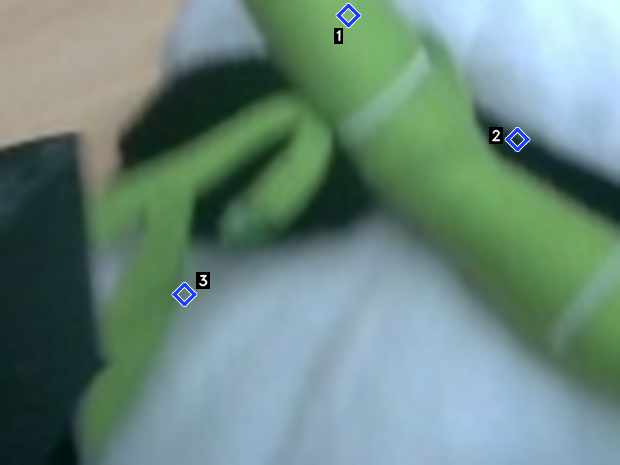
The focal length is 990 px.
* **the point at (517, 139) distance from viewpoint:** 157 mm.
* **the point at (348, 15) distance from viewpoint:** 137 mm.
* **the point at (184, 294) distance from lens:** 142 mm.
